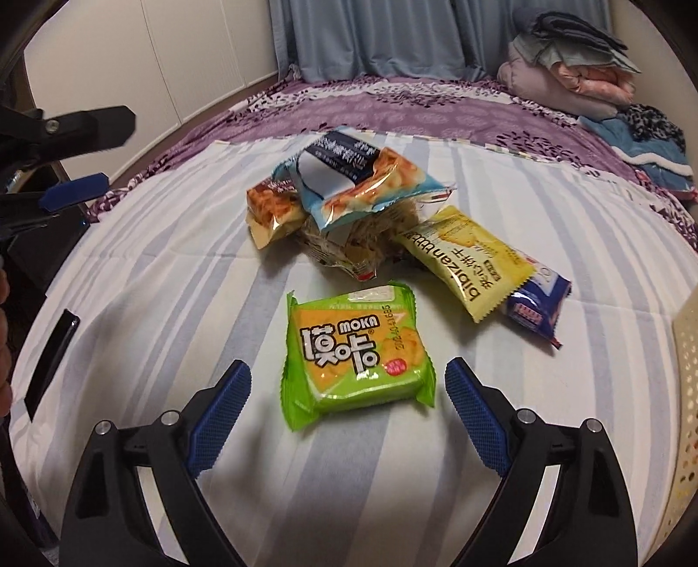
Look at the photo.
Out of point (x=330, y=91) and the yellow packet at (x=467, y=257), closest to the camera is the yellow packet at (x=467, y=257).
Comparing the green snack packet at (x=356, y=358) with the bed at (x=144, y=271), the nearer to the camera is the green snack packet.
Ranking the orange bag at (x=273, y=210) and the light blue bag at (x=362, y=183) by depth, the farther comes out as the orange bag.
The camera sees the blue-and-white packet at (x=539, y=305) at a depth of 12 cm.
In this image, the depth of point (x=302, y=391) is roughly 11 cm.
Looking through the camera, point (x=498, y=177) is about 26 cm away.
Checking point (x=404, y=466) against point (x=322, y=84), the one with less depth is point (x=404, y=466).
